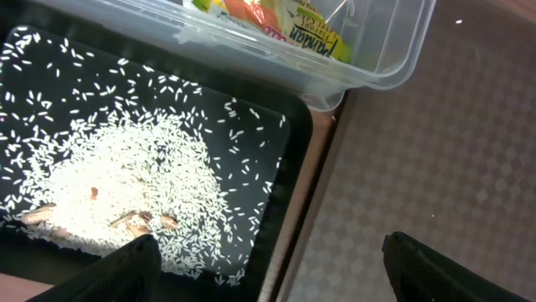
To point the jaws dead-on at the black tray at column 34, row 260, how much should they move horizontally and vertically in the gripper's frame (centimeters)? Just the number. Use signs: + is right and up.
-18.9, -10.2
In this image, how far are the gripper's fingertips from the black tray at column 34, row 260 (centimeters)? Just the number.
23.1
